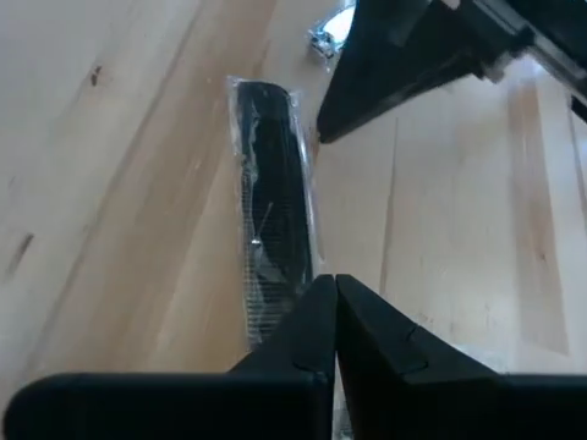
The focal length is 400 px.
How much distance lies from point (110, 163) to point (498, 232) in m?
0.209

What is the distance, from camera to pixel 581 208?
11.03 inches

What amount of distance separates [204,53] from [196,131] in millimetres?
45

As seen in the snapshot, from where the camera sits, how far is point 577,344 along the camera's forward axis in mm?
225

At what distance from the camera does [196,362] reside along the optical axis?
13.9 centimetres

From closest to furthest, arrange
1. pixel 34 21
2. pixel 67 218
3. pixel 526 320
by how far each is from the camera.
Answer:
pixel 67 218 < pixel 34 21 < pixel 526 320

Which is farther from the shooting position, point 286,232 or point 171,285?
point 286,232

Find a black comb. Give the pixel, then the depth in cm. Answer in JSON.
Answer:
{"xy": [274, 194], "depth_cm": 17.7}

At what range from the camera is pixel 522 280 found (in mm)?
225

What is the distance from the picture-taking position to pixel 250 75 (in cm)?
19.7

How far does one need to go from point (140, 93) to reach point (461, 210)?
0.583 feet

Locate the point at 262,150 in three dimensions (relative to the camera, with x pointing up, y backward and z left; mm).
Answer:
(32, -183, 14)

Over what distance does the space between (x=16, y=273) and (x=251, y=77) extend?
13.0 centimetres

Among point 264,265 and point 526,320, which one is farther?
point 526,320

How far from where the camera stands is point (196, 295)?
0.147 meters

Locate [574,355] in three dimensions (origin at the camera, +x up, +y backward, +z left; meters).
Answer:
(-0.078, -0.220, -0.161)

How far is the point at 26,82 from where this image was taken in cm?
15.0

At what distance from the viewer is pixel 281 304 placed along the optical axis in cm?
15.9
